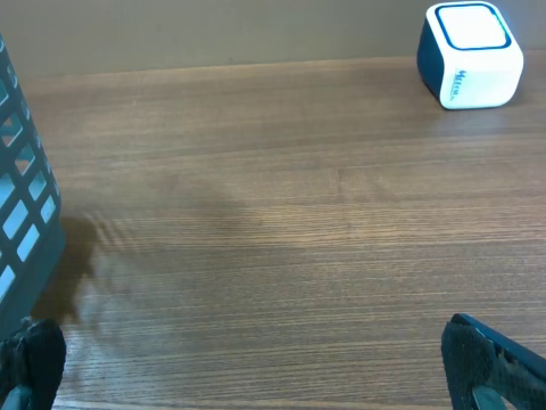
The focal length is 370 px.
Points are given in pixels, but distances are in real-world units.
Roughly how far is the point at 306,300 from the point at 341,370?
2.13 inches

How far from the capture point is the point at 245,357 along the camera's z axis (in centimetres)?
23.9

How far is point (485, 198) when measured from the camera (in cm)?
34.0

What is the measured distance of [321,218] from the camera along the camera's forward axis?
1.078 ft

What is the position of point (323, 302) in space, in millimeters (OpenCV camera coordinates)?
(36, 70, 266)

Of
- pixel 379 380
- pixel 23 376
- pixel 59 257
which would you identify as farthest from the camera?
pixel 59 257

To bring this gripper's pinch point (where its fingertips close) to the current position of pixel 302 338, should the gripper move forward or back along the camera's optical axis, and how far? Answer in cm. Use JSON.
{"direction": "forward", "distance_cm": 15.2}

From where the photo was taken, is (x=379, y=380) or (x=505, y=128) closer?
(x=379, y=380)

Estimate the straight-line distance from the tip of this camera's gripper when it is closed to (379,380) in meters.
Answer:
0.17

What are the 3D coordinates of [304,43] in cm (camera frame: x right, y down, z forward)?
(4.8, -24.7, 56.8)

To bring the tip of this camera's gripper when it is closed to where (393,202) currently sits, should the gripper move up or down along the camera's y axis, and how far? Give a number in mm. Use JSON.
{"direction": "up", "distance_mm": 37}

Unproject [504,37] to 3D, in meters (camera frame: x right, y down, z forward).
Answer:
(0.269, -0.195, 0.438)

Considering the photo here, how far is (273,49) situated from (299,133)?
0.22 meters

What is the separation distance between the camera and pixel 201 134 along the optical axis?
437 mm

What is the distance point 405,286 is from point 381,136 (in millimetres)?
203

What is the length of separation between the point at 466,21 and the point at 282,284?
400mm

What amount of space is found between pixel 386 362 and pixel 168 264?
0.17m

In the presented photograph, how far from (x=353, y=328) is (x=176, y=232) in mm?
166

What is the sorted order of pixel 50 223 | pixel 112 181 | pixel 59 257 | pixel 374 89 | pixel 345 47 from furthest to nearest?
pixel 345 47 > pixel 374 89 > pixel 112 181 > pixel 59 257 > pixel 50 223

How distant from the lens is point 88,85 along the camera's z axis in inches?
21.80

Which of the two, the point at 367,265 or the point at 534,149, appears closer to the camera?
the point at 367,265

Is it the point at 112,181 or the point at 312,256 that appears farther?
the point at 112,181

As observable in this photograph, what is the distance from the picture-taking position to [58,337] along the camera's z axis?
8.9 cm

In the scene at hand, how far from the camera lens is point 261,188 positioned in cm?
36.2

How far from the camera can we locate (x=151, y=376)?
0.23 meters

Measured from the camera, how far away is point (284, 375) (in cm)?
22.9

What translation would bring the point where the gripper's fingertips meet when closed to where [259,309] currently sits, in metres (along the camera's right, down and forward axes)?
(-0.004, 0.040, 0.169)
